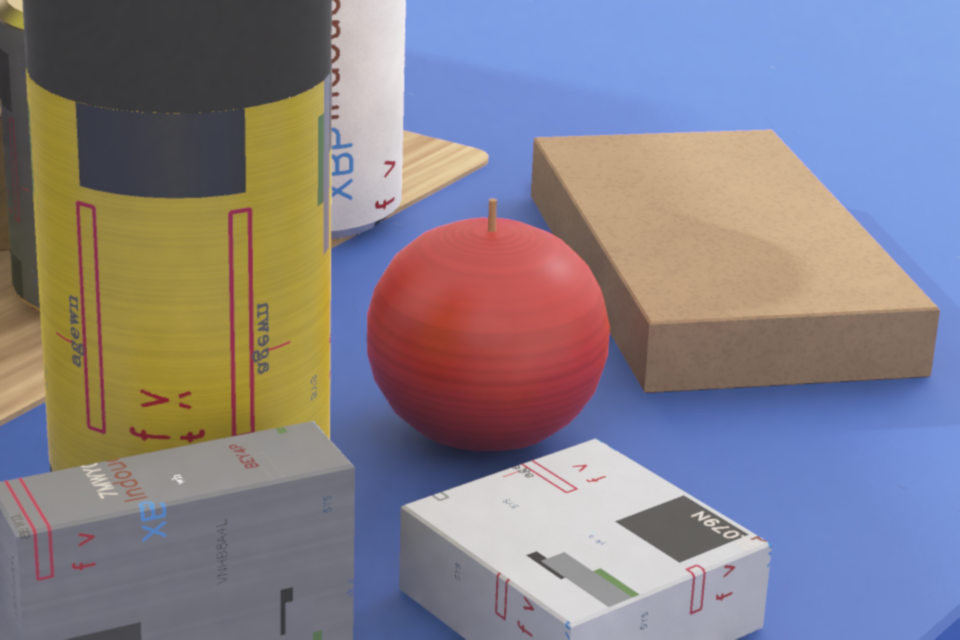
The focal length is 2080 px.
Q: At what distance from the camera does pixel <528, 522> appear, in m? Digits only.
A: 0.563
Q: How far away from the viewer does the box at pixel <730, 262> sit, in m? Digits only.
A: 0.735
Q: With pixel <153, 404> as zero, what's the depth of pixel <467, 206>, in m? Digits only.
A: 0.326
